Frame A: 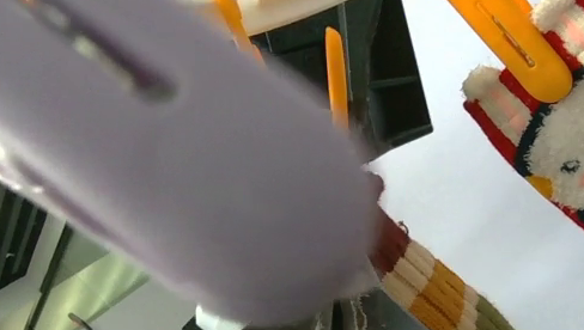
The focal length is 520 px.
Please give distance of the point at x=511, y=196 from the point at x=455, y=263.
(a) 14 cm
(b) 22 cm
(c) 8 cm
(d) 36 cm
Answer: a
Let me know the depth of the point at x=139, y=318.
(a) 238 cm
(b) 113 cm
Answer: a
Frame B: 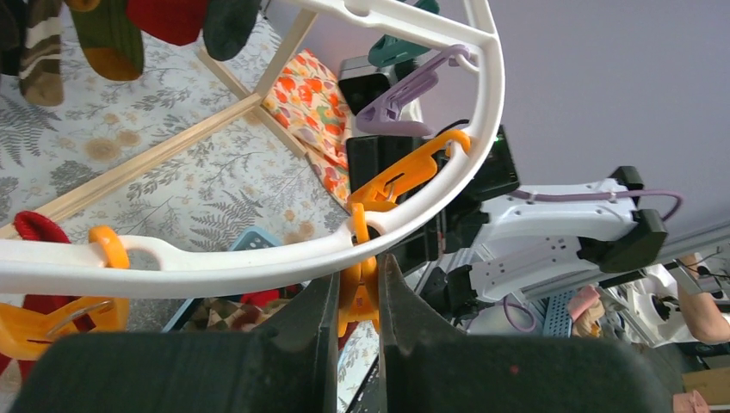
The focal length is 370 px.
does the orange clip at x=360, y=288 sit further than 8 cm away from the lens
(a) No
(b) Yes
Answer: b
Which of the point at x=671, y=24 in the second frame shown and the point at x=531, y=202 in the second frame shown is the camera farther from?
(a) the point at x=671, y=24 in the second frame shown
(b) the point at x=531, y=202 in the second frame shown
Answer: a
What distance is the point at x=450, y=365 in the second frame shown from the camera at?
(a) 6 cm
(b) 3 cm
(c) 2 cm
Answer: b
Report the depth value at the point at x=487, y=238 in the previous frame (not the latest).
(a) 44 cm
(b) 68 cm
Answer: b
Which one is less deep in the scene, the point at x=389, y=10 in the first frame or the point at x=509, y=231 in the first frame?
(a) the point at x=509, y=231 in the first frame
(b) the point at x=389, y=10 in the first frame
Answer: b
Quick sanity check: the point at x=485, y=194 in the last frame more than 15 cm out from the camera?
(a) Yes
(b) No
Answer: a
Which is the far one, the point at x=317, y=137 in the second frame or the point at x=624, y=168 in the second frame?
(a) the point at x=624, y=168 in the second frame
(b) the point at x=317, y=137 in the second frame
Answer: b
